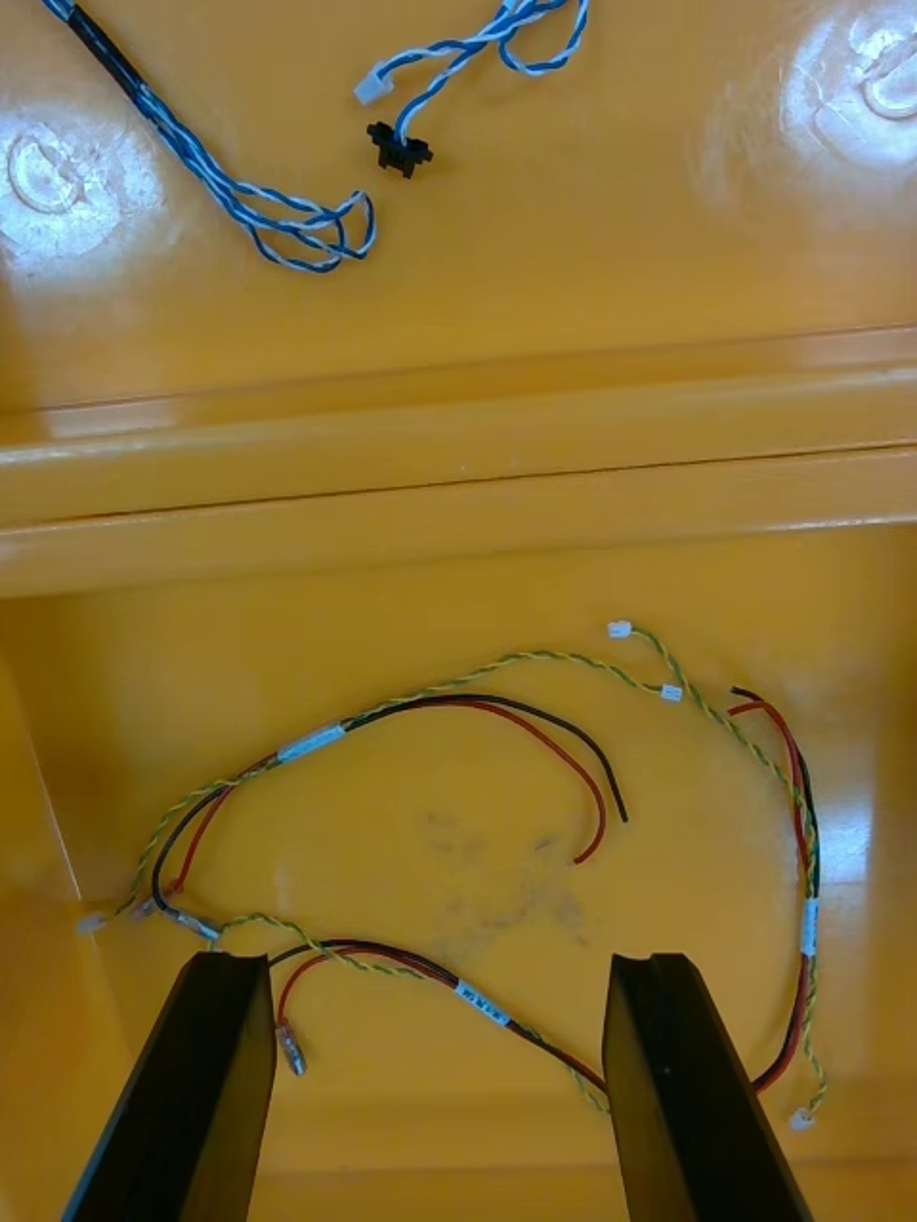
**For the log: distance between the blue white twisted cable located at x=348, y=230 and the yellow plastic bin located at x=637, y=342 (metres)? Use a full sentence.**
A straight line from the blue white twisted cable located at x=348, y=230 to the yellow plastic bin located at x=637, y=342 would be 0.078 m long.

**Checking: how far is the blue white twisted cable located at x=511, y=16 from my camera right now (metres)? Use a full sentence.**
The camera sees the blue white twisted cable located at x=511, y=16 at a depth of 0.169 m.

